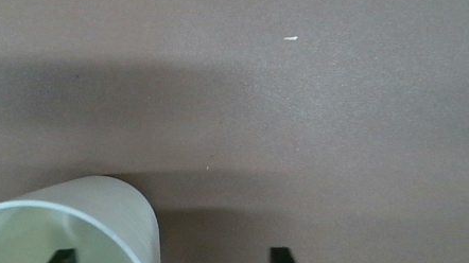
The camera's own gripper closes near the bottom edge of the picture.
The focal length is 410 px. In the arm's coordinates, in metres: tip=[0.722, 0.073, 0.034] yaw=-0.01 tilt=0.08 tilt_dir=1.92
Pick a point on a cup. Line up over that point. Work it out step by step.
Cup: at (4, 256)
Spot straight below the gripper: (172, 262)
Gap right in the image ≈ -0.070 m
Gap up in the image ≈ 0.001 m
Image right, in the arm's axes = (cos(yaw), sin(yaw)) = (cos(-0.01), sin(-0.01)) = (1.000, -0.010)
Image up, in the arm's axes = (-sin(yaw), cos(yaw)) = (0.010, 1.000)
Move = gap right × image right + gap up × image up = -0.070 × (1.000, -0.010) + 0.001 × (0.010, 1.000) = (-0.070, 0.002) m
Goal = tip + move = (0.722, 0.073) + (-0.070, 0.002) = (0.652, 0.075) m
Distance to move = √((-0.070)² + 0.002²) = 0.070 m
Lined up before moving (within 0.02 m)? 0.070 ≥ 0.02, so no
